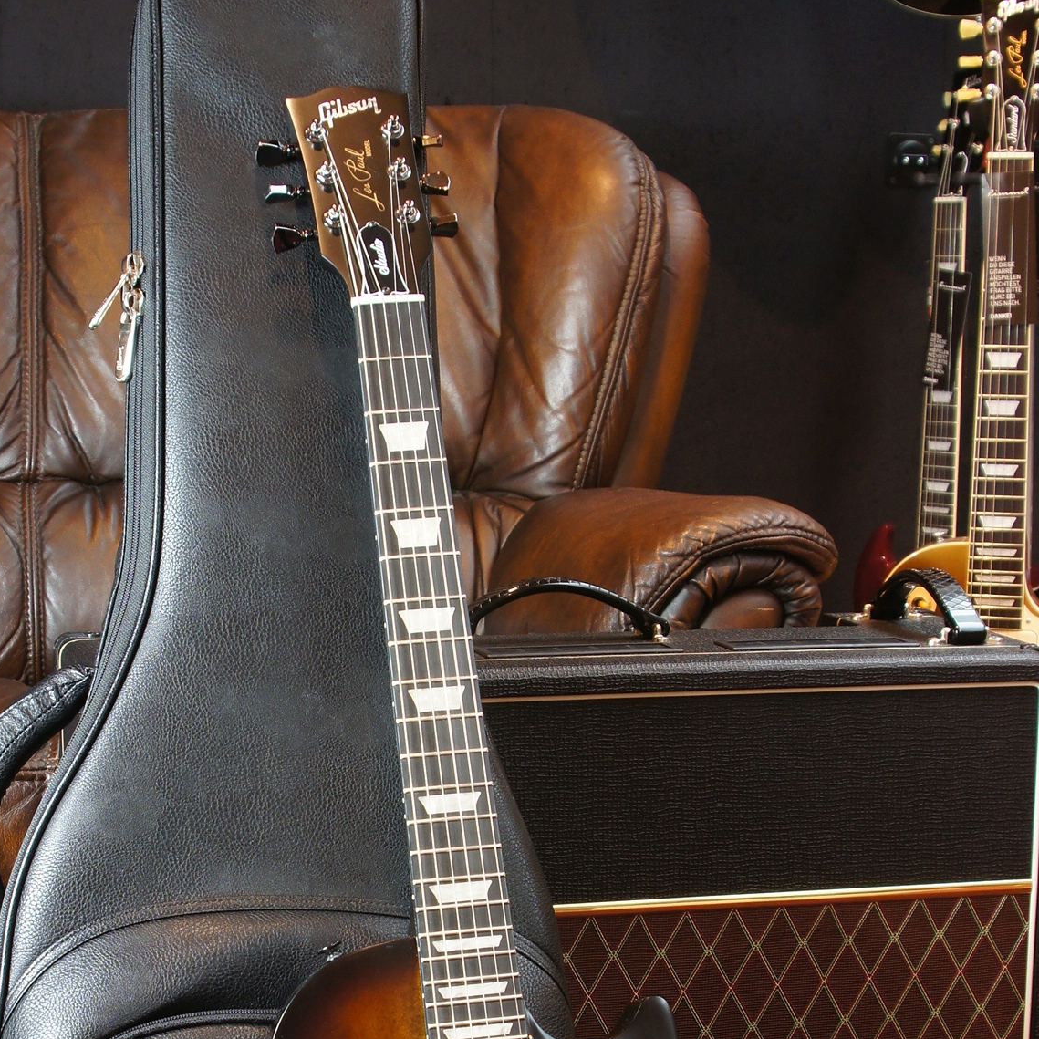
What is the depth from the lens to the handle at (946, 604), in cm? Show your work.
Edge pixels: (872, 599), (987, 635)
Physical size across the view: about 9.7 cm
Size in the image = sqrt((987 - 872)^2 + (635 - 599)^2) = 121 px
Focal length: about 2430 px
Distance = focal length * physical size / size in the image = 2430 * 9.7 / 121 = 194.8 cm
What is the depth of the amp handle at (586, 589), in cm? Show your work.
Edge pixels: (469, 611), (670, 624)
Physical size across the view: about 15.5 cm
Size in the image = sqrt((670 - 469)^2 + (624 - 611)^2) = 201 px
Distance = focal length * physical size / size in the image = 2430 * 15.5 / 201 = 187.4 cm
